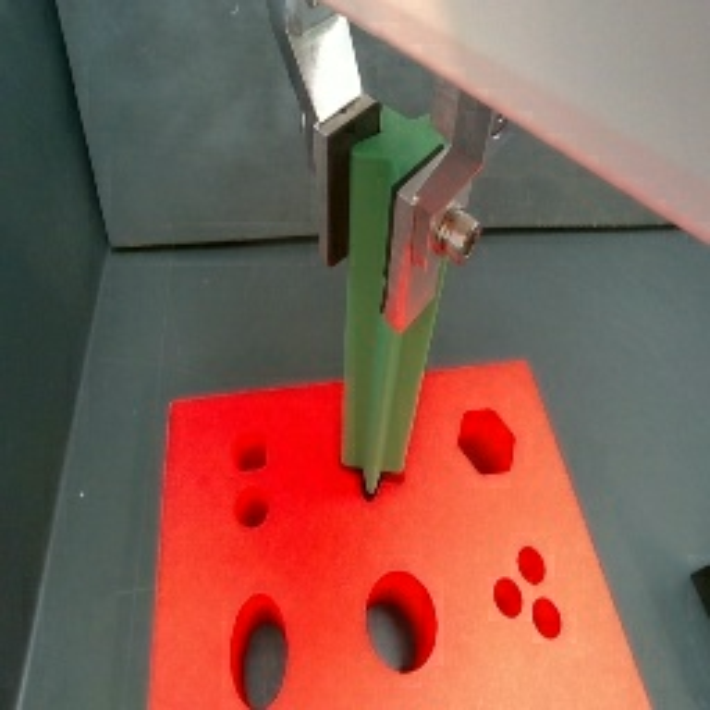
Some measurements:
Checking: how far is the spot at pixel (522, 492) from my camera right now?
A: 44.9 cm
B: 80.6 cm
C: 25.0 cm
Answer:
C
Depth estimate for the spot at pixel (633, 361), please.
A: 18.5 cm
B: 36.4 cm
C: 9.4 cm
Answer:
B
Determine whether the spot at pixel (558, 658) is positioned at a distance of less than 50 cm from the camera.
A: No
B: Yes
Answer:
B
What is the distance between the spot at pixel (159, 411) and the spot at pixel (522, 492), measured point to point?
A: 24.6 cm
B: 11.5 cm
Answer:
A
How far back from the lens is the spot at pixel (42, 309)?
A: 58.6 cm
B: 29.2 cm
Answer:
B
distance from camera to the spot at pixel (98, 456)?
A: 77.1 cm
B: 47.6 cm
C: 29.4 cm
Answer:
C
